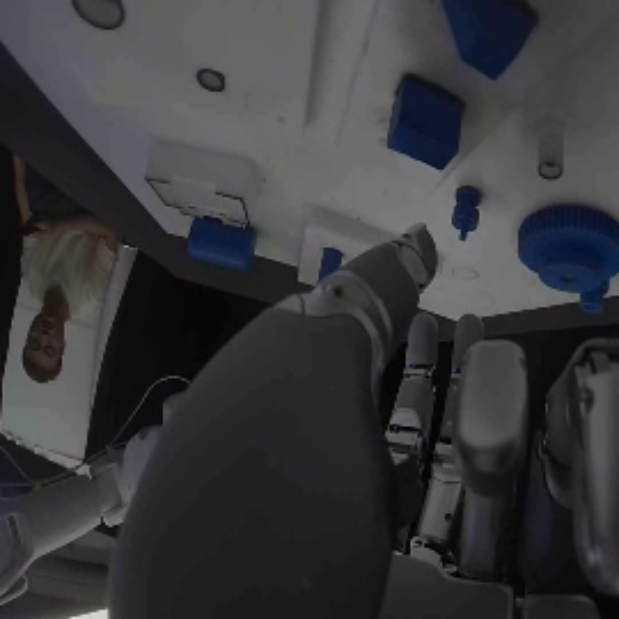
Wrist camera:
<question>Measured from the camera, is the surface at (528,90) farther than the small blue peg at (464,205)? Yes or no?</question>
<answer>No.</answer>
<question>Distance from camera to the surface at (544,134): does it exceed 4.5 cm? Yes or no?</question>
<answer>Yes.</answer>
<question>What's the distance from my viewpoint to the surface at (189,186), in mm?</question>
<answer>179 mm.</answer>
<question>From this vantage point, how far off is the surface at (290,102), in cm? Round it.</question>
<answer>12 cm.</answer>
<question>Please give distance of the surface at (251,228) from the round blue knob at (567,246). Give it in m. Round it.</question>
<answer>0.23 m.</answer>
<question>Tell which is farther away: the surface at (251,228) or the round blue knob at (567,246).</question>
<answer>The surface at (251,228).</answer>
